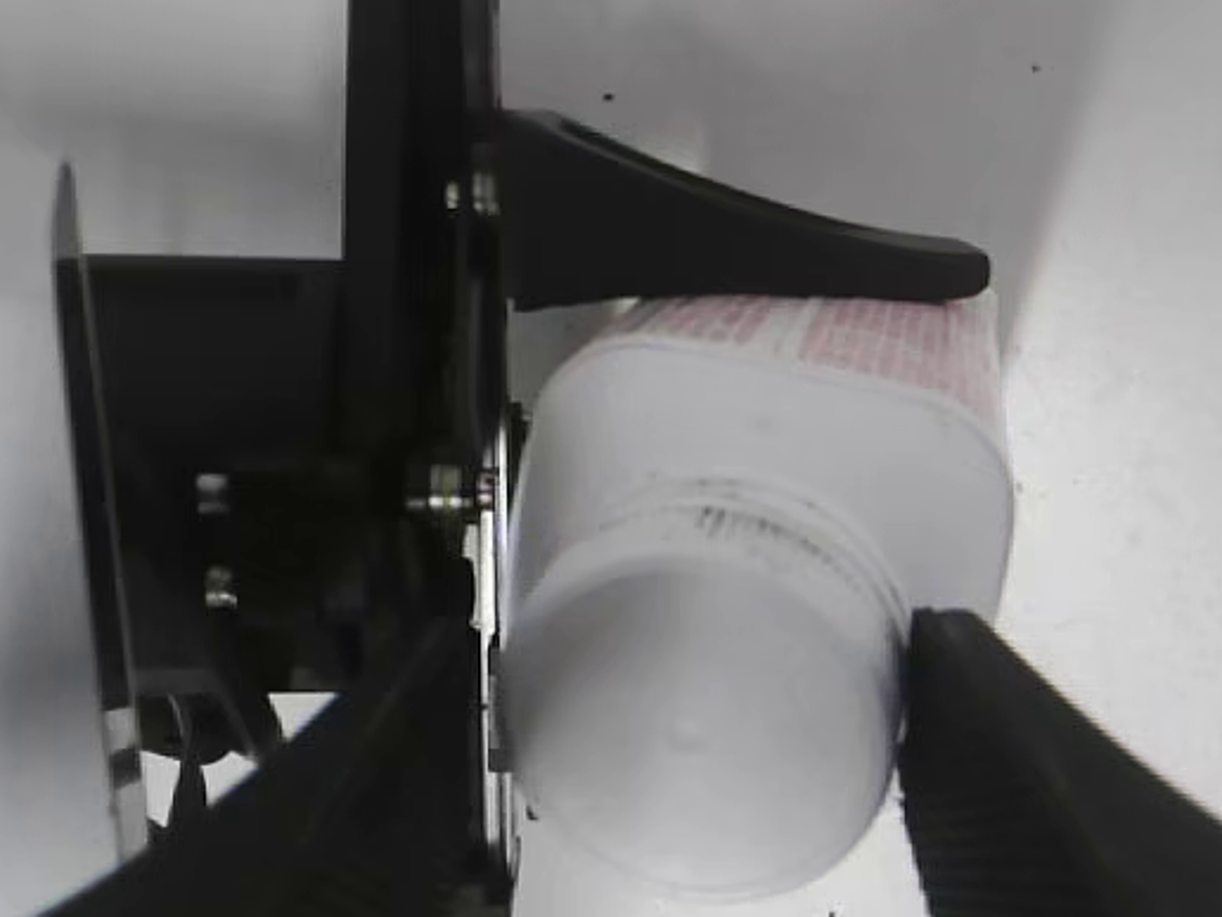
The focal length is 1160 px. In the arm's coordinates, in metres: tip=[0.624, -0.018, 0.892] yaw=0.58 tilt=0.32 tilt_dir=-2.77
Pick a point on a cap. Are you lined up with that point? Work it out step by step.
Cap: pixel (699, 728)
Where the gripper would land: (688, 702)
Error right in the picture ≈ 0.004 m
Error up in the picture ≈ 0.002 m
Picture right, in the arm's axes = (cos(yaw), sin(yaw)) = (cos(0.58), sin(0.58)) = (0.836, 0.548)
Picture up, in the arm's axes = (-sin(yaw), cos(yaw)) = (-0.548, 0.836)
Move = error right × picture right + error up × picture up = 0.004 × (0.836, 0.548) + 0.002 × (-0.548, 0.836) = (0.002, 0.004) m
New position = tip + move = (0.624, -0.018) + (0.002, 0.004) = (0.626, -0.014) m
Distance to move = √(0.002² + 0.004²) = 0.004 m
Lined up (within 0.02 m)? 0.004 < 0.02, so yes
